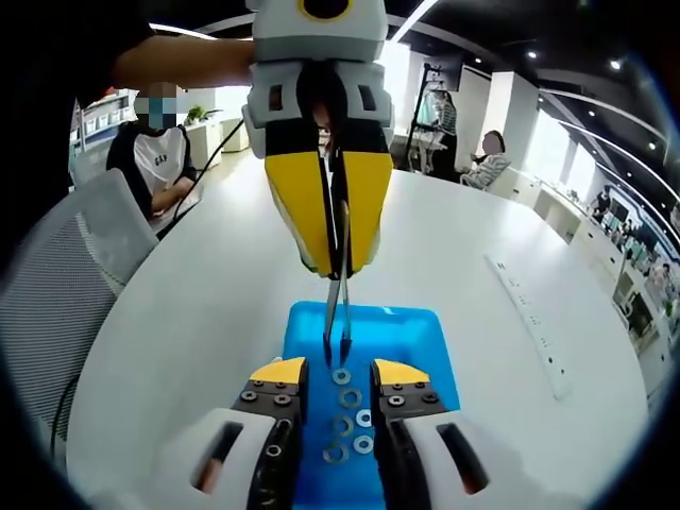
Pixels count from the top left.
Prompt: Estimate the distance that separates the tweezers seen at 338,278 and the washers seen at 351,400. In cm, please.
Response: Roughly 13.1 centimeters

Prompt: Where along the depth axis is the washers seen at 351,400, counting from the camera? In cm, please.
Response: Roughly 15.8 centimeters

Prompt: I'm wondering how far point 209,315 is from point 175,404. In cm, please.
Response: Roughly 10.6 centimeters

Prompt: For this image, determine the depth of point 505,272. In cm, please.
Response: Roughly 32.8 centimeters

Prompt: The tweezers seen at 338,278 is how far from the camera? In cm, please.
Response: Roughly 8.4 centimeters

